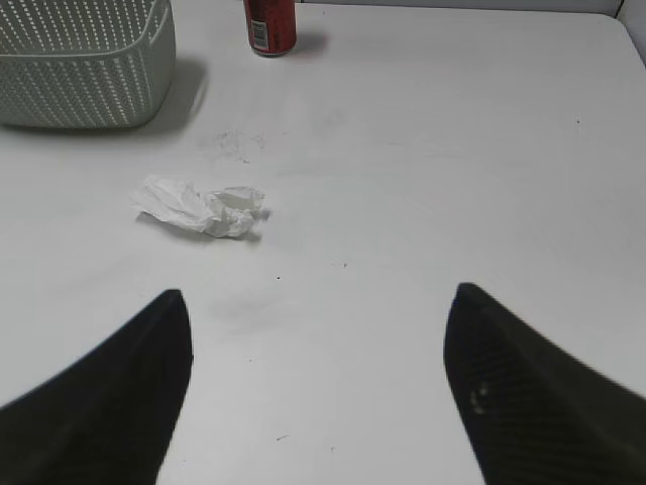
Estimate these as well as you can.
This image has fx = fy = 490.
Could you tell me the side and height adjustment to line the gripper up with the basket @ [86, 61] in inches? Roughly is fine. Left by 7 inches and up by 1 inch
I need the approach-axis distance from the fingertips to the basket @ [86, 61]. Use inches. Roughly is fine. Around 13 inches
